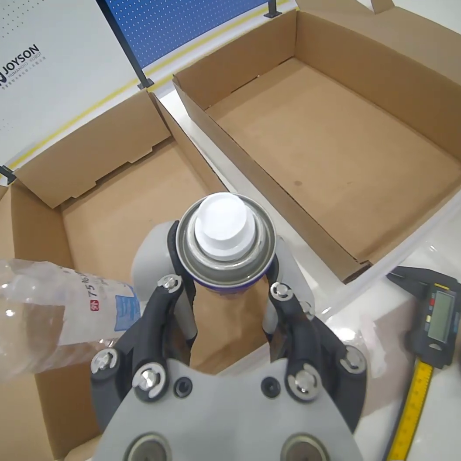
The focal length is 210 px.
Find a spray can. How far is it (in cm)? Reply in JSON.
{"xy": [225, 235], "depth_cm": 8.8}
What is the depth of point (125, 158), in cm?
29.2
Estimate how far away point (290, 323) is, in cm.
7.9
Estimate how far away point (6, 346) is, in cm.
9.3
